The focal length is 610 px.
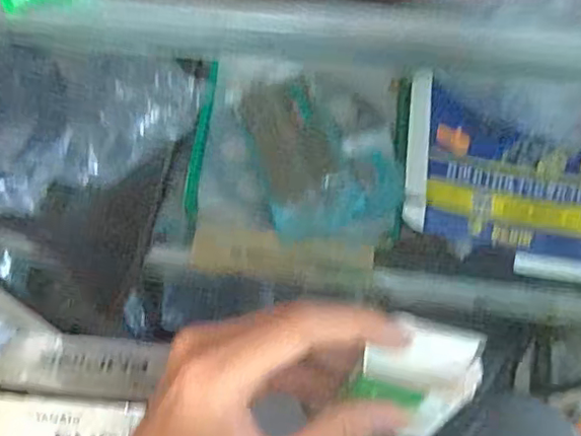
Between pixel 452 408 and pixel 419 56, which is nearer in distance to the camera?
pixel 452 408

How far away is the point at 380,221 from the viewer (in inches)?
25.74

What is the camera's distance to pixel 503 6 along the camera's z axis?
64.0 cm

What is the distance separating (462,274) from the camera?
607 millimetres

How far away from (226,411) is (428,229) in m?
0.408

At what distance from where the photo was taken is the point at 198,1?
0.681 meters

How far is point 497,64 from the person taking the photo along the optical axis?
2.153ft

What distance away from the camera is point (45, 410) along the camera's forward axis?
800mm

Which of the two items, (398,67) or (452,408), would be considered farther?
(398,67)

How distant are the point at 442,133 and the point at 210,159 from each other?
250 millimetres

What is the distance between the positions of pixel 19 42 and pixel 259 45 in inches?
10.04

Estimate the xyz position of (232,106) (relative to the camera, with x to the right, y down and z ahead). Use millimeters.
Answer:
(-69, -125, 713)

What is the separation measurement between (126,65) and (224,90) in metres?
0.117

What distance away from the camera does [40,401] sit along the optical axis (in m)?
0.800

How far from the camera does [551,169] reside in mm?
651

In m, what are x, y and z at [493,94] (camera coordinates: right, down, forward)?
(0.206, -0.124, 0.658)

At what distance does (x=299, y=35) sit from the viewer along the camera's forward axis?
714 mm

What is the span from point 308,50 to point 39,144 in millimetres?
316

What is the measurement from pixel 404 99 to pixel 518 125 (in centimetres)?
12.2

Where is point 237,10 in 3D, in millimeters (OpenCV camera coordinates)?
(-61, -226, 696)
